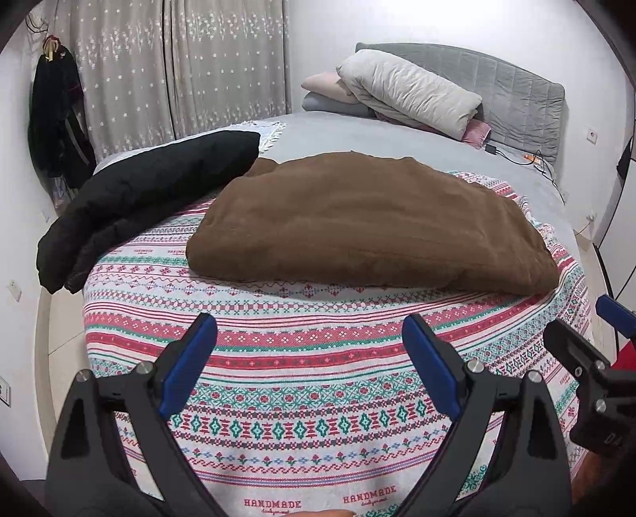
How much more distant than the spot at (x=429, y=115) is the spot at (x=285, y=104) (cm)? Approx. 130.7 centimetres
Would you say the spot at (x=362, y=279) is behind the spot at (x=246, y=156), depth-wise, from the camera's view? Nope
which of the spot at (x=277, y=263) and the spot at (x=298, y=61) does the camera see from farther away The spot at (x=298, y=61)
